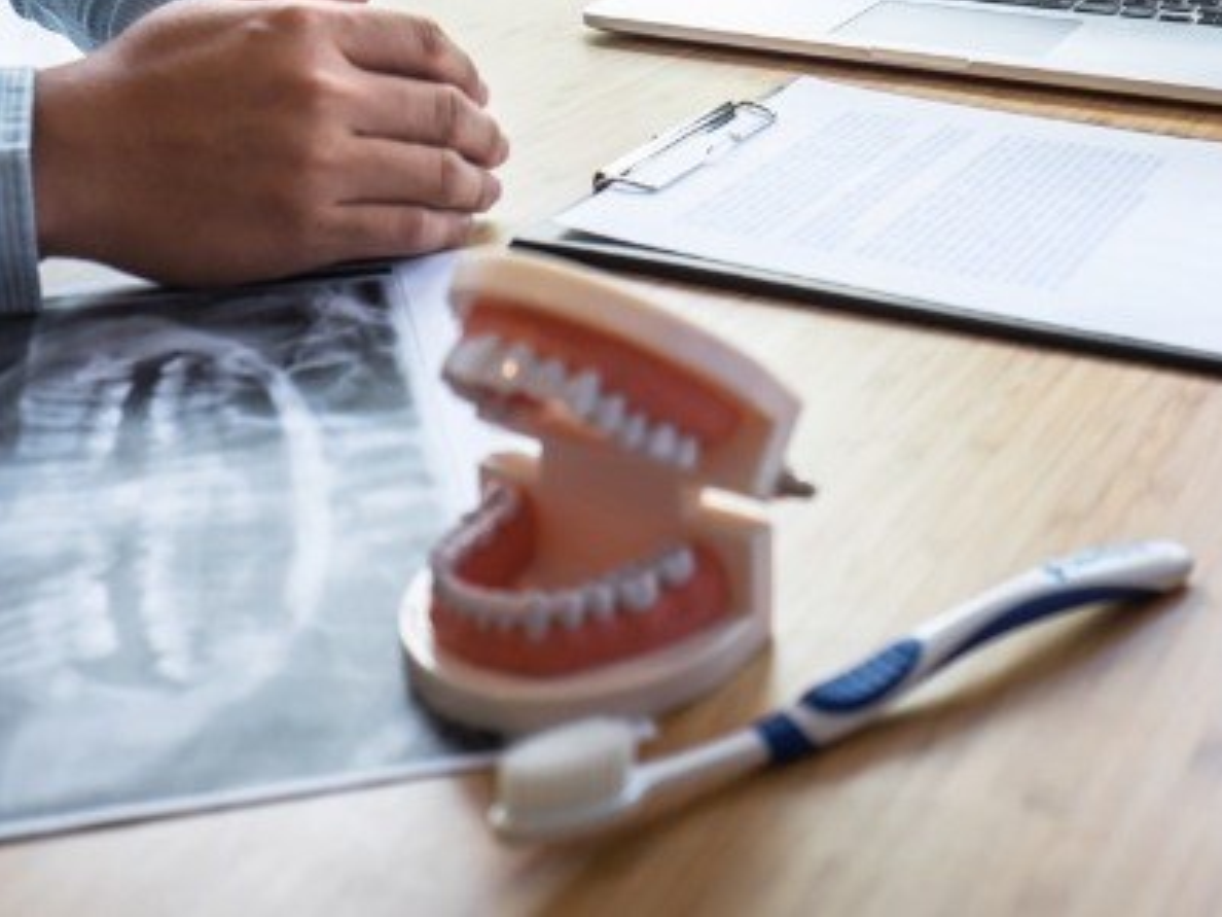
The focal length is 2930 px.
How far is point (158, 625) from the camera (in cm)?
76.4
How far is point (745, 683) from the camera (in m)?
0.755
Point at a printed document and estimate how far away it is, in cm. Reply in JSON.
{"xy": [1022, 223], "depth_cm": 99.9}
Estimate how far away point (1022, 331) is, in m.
0.922
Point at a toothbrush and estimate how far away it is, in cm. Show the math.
Location: (825, 714)
Edge pixels: (492, 825), (1183, 554)
Apparent size = sqrt((1183 - 492)^2 + (825 - 554)^2) = 742 px
True size ≈ 18.5 cm
Distance from the camera = focal length * true size / apparent size = 2930 * 18.5 / 742 = 73.1 cm
